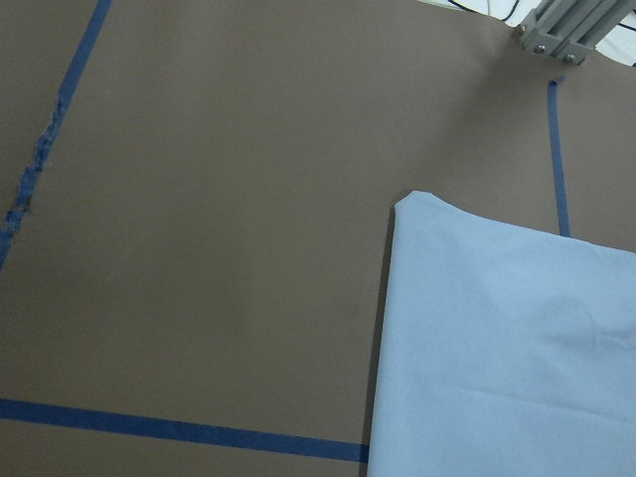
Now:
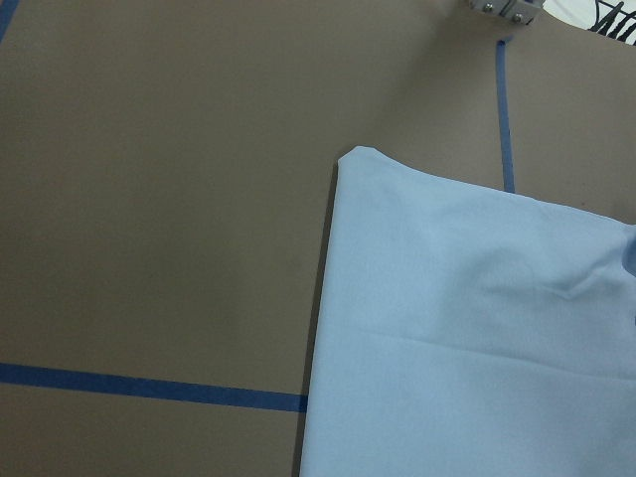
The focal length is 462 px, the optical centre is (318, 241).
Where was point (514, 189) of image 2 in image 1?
[569, 232]
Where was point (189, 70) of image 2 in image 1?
[250, 115]
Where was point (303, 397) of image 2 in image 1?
[364, 446]
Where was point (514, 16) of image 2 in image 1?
[565, 56]
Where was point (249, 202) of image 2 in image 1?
[309, 246]
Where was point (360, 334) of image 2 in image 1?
[420, 383]
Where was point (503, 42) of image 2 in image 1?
[555, 82]
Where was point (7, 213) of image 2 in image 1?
[81, 257]
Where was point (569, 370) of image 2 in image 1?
[631, 423]
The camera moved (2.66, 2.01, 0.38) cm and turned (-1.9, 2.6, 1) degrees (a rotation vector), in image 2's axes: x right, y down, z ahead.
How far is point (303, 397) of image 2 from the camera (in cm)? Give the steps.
Match in image 1: (364, 446)
Lens distortion: small
With the camera's turn undone = (364, 446) rotated by (1.9, -2.6, -1) degrees = (346, 427)
Parallax in x = 346 - 303 = 43 px
Pixels from centre = 346 - 318 = 28 px
Depth = (focal length · move right - pixels from centre · move ahead) / parallax = (462 · 2.66 - 28 · 0.38) / 43 = (1228.92 - 10.64) / 43 = 1218.28 / 43 = 28.3 cm
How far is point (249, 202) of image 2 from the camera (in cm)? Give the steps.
Match in image 1: (309, 246)
Lens distortion: small
With the camera's turn undone = (309, 246) rotated by (1.9, -2.6, -1) degrees = (288, 231)
Parallax in x = 288 - 249 = 39 px
Pixels from centre = 288 - 318 = -30 px
Depth = (focal length · move right - pixels from centre · move ahead) / parallax = (462 · 2.66 - (-30) · 0.38) / 39 = (1228.92 - (-11.4)) / 39 = 1240.32 / 39 = 31.8 cm
